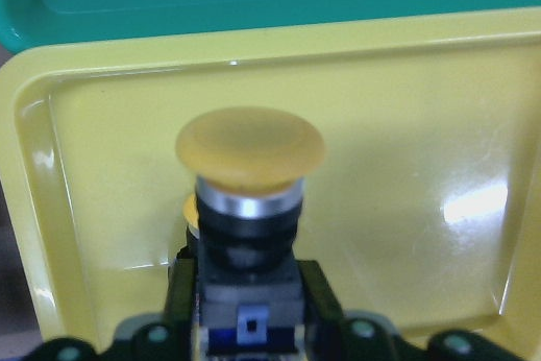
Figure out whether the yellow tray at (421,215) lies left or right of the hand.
From what I can see, right.
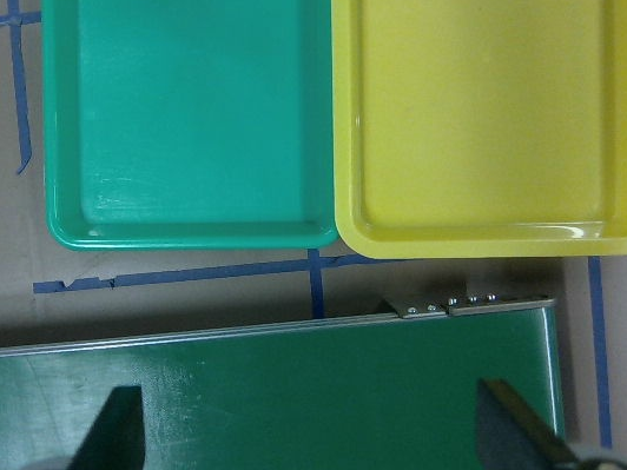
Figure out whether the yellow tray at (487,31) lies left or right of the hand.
From what I can see, right.
